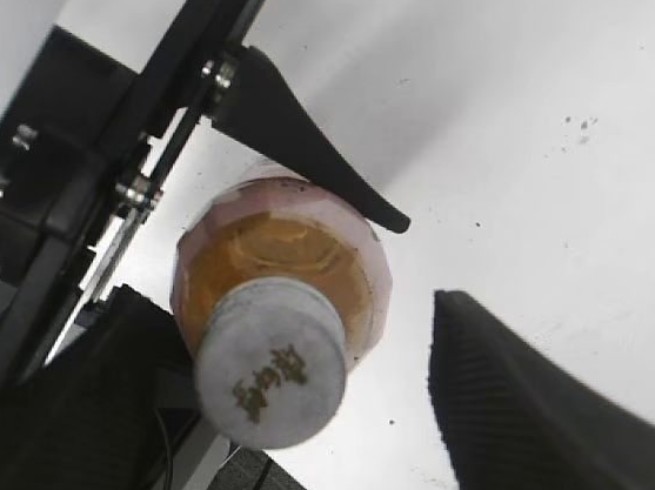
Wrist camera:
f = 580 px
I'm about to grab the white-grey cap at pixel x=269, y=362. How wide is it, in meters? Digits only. 0.028
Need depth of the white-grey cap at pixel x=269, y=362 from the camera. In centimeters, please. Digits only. 10.9
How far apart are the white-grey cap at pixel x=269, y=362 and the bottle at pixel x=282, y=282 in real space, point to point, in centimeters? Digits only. 2.0
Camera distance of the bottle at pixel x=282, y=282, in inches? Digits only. 4.8
